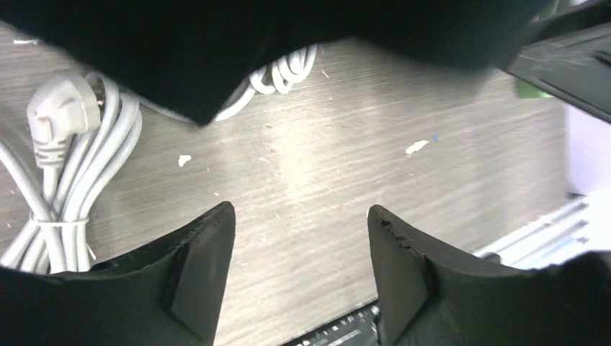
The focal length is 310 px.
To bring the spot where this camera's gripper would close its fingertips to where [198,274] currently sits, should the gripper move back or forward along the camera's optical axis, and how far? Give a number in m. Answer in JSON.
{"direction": "back", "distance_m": 0.051}

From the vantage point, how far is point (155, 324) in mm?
71

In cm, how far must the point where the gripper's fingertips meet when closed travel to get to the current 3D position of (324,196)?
14.8

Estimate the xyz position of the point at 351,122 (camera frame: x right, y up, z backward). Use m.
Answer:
(0.045, 0.050, -0.298)

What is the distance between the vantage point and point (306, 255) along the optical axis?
296 millimetres

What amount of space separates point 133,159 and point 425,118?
281 millimetres

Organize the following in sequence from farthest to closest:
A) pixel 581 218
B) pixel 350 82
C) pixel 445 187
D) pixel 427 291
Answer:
pixel 581 218
pixel 445 187
pixel 350 82
pixel 427 291

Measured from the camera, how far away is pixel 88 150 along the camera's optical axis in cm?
18.7

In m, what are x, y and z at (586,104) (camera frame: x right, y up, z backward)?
(0.142, 0.035, -0.155)

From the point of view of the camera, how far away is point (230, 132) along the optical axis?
25.4 centimetres

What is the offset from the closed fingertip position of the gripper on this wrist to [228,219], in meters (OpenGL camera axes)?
(-0.031, -0.002, 0.012)

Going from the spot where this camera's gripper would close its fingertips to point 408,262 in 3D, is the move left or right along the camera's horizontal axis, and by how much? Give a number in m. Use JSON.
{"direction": "right", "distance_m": 0.032}

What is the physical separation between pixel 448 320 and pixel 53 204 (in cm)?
21.7

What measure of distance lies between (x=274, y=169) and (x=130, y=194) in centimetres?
11.4

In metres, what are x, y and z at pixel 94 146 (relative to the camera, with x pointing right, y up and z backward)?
(-0.127, 0.017, -0.185)

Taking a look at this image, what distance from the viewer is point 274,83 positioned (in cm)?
25.2

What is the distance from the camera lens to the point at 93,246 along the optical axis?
8.80 inches

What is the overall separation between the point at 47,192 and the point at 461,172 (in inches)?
15.14

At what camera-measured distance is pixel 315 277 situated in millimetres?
302

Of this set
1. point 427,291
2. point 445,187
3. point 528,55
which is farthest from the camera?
point 445,187

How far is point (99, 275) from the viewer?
62mm

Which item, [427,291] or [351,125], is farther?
[351,125]

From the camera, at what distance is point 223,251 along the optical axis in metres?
0.13

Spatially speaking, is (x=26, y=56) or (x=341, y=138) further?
(x=341, y=138)

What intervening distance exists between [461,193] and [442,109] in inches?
4.12

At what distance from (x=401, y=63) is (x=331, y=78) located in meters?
0.08

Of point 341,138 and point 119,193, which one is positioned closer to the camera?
point 119,193
